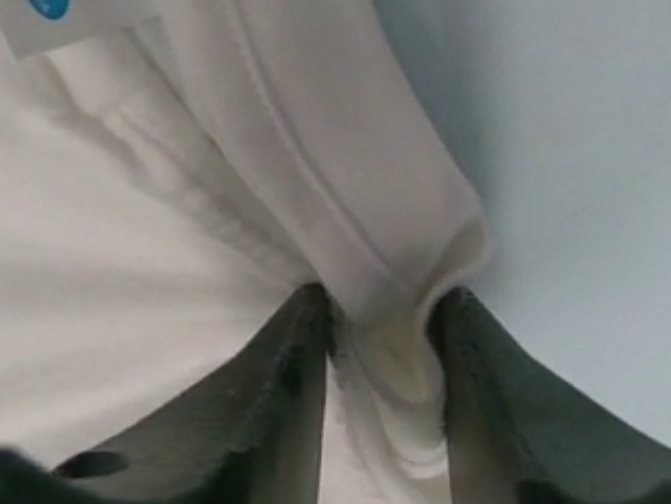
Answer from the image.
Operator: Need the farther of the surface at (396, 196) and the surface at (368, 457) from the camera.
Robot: The surface at (368, 457)
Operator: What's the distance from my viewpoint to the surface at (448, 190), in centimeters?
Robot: 13 centimetres
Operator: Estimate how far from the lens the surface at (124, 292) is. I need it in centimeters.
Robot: 14 centimetres
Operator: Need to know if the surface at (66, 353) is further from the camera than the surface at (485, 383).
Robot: Yes
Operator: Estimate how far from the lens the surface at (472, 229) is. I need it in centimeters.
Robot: 14 centimetres
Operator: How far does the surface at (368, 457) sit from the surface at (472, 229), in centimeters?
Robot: 5 centimetres
